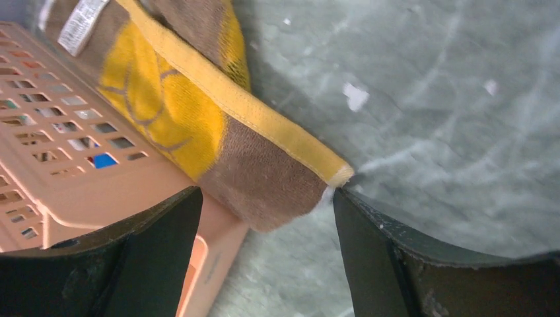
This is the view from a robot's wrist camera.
what is distance of the spot at pixel (551,181) to the camera
I need it in millimeters.
108 mm

How far from the camera would you say the spot at pixel (156,55) is, in millimeters?
175 mm

Estimate depth: the spot at pixel (154,170). I need it in millimeters.
185 mm

Looking at this photo, what's the depth of the spot at pixel (105,34), in millimeters?
202 mm

